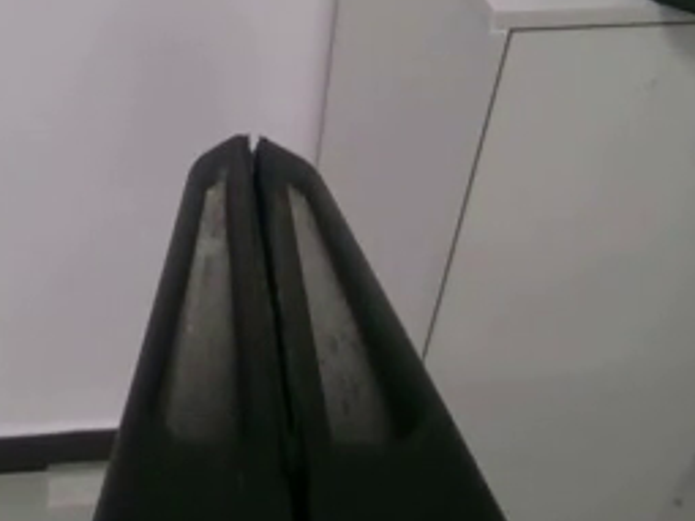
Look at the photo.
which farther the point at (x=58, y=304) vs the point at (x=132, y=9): The point at (x=58, y=304).
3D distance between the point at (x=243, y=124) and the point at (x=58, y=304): 26 centimeters.
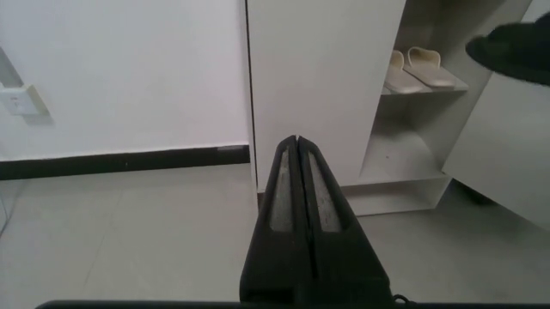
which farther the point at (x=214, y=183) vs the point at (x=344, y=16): The point at (x=214, y=183).
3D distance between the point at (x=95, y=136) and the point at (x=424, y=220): 91 centimeters.
